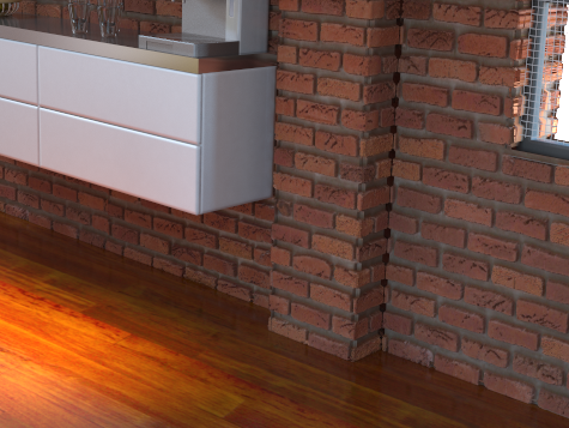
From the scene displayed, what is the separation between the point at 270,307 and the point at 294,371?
32 centimetres

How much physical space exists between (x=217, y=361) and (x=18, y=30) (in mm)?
1401

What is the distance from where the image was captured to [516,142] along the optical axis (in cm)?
284

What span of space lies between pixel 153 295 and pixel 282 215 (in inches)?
25.5

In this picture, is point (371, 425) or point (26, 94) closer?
point (371, 425)

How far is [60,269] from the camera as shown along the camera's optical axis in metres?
3.90

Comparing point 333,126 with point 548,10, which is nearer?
point 548,10

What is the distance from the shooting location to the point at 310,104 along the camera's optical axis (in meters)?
3.09

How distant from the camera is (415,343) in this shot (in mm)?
3175

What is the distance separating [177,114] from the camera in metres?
3.20

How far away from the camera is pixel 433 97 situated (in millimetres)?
2952

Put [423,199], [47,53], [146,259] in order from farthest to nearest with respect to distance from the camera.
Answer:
[146,259]
[47,53]
[423,199]

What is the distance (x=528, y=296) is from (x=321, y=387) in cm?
63

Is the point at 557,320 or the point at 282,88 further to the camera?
the point at 282,88

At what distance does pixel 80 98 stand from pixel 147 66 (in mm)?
371

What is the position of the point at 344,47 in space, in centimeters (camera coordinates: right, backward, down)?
(17, -298, -48)

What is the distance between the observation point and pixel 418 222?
10.1 ft

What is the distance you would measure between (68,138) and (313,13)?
1037 mm

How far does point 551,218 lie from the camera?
2.78 metres

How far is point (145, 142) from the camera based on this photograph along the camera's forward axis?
10.9 ft

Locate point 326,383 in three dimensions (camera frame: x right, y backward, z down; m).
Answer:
(0.12, -3.02, 0.48)

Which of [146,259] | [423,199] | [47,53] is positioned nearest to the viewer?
[423,199]

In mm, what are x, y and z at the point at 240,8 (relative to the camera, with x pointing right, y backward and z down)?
(-136, -3217, -629)
